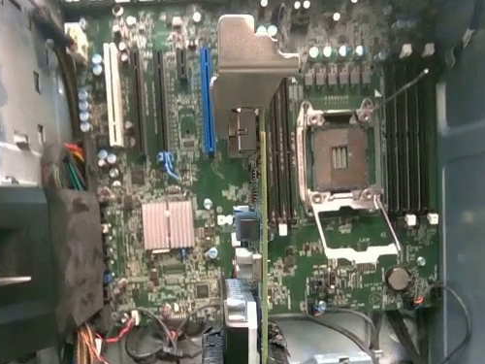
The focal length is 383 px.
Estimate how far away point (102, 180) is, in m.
0.342
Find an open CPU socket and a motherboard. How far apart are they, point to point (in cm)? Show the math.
Open CPU socket: at (341, 157), depth ≈ 34.5 cm
Motherboard: at (167, 167), depth ≈ 32.8 cm
Gap across the image ≈ 15.6 cm
Depth gap = 34.5 - 32.8 = 1.7 cm
Straight-line distance = √(gap across the image² + depth gap²) = √(15.6² + 1.7²) = 15.7 cm
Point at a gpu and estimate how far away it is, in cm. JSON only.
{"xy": [245, 327], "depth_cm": 12.2}
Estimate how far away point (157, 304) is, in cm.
35.0
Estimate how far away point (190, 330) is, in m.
0.353
